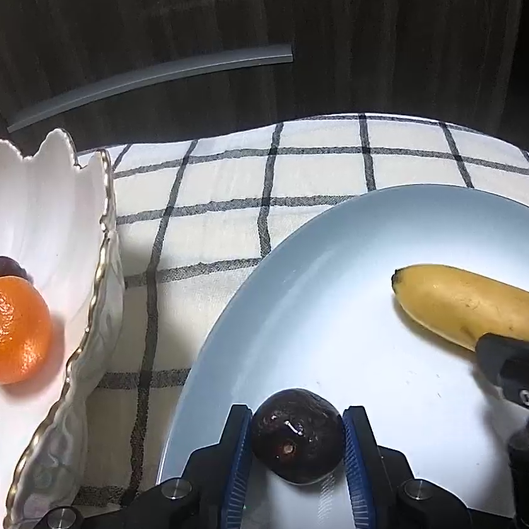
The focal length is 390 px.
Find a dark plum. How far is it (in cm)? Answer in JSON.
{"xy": [297, 436], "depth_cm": 10.8}
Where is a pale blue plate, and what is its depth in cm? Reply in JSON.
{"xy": [333, 294], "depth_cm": 16.2}
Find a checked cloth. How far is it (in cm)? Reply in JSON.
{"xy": [301, 168], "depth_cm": 22.9}
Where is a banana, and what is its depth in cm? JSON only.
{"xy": [483, 306], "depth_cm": 12.9}
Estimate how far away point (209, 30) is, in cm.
50.4
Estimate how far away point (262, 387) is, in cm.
13.8
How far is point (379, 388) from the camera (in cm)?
14.2
